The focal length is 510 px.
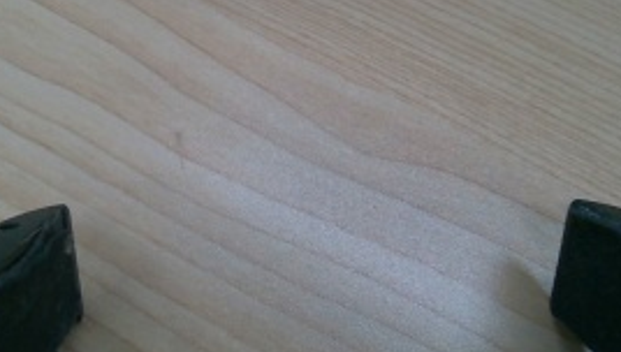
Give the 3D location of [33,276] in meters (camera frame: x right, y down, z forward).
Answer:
(-0.038, 0.014, 0.066)

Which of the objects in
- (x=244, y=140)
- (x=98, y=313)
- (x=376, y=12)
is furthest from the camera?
(x=376, y=12)

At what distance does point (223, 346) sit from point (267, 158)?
0.136ft

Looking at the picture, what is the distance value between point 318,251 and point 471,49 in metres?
0.068

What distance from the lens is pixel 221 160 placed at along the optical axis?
0.111 m

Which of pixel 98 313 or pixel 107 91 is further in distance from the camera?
pixel 107 91

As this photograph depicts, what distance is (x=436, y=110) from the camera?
0.122m

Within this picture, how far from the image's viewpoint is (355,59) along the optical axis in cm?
12.8

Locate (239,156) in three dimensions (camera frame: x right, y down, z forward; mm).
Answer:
(-16, -4, 112)

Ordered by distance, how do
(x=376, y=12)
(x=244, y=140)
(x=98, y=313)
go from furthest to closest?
(x=376, y=12), (x=244, y=140), (x=98, y=313)

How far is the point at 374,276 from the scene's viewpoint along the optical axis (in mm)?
101

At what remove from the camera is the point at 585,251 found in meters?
0.081

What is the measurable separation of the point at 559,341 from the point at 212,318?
6.6 centimetres

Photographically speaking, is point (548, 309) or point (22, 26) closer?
point (548, 309)

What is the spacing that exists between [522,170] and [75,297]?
0.096m

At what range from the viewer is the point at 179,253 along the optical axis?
0.100m

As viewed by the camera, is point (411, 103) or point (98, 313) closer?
point (98, 313)

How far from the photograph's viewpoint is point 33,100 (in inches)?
4.55

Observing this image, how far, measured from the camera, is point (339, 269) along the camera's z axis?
101mm

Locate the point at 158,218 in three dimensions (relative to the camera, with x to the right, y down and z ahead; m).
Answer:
(-0.032, 0.009, 0.103)

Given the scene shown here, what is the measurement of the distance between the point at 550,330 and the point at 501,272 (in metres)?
0.013

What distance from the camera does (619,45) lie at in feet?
0.444

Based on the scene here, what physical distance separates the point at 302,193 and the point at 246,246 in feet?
0.056
